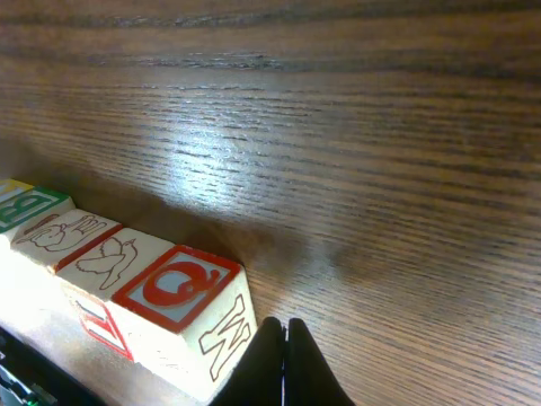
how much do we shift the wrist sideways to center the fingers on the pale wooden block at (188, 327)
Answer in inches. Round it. left 1
